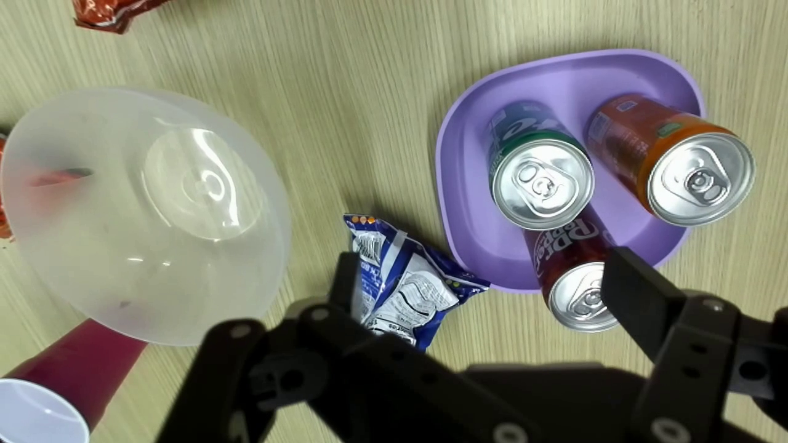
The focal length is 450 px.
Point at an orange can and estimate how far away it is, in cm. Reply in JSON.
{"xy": [671, 157], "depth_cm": 24.2}
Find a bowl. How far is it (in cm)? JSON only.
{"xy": [209, 289], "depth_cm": 39.5}
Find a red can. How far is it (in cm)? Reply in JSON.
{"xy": [572, 258], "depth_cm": 28.0}
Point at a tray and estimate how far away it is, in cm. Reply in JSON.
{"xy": [465, 208], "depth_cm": 37.9}
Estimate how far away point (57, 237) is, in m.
0.344
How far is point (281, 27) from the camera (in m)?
0.333
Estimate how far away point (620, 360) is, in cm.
43.2
